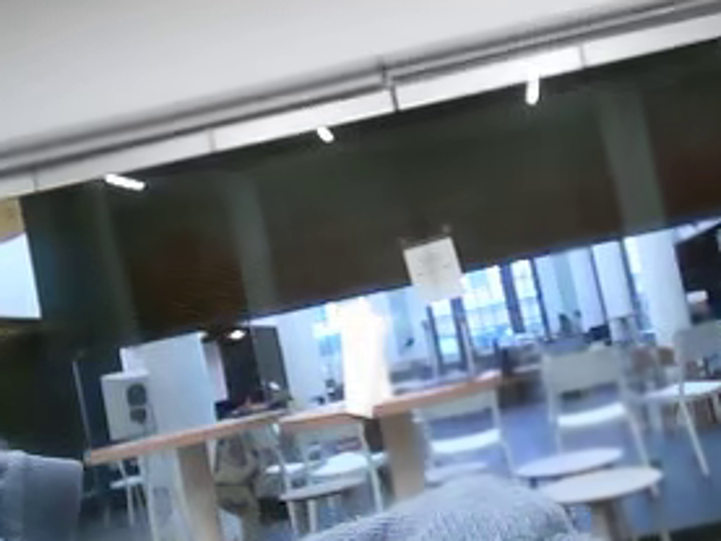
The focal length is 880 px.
pixel <238, 180> depth from viewpoint: 3.80 m.
Euclidean distance pixel <225, 63> to pixel <586, 227>: 1.59 m.
sensor-to-pixel <225, 63> distance: 3.39 m.
pixel <131, 162> camera range: 3.59 m.
closest to lens, pixel <3, 331> or pixel <269, 16>: Pixel <269, 16>.
pixel <701, 305> depth: 3.60 m.
straight-line distance pixel <701, 305> to pixel <238, 180>: 2.02 m.
